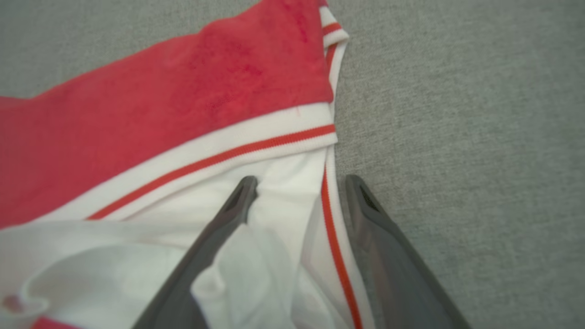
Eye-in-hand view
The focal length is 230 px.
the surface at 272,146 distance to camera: 9.5 centimeters
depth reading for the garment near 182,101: 10.7 centimeters
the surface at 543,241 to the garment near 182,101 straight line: 15.8 centimeters
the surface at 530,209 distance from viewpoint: 8.0 centimeters
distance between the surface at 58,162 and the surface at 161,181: 6.5 centimeters
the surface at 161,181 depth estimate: 10.2 centimeters
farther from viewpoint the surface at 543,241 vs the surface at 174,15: the surface at 174,15
